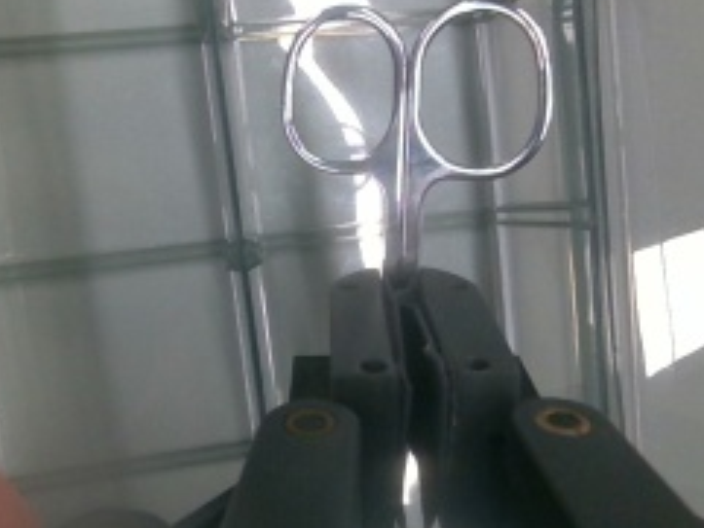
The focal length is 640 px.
What is the distance between the camera and the point at (445,173), in inches? No need to be exact. Answer in a sentence.
Answer: The point at (445,173) is at a depth of 4 inches.
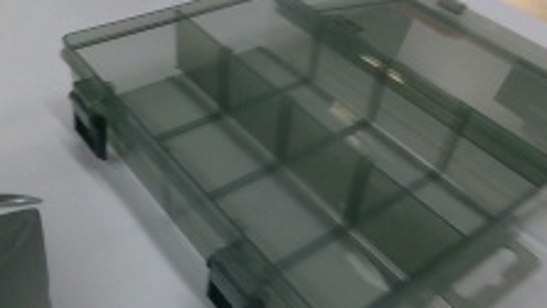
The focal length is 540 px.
What is the distance between the camera and the point at (341,284), in inches? No need to be exact. Answer in a sentence.
Answer: The point at (341,284) is at a depth of 8 inches.
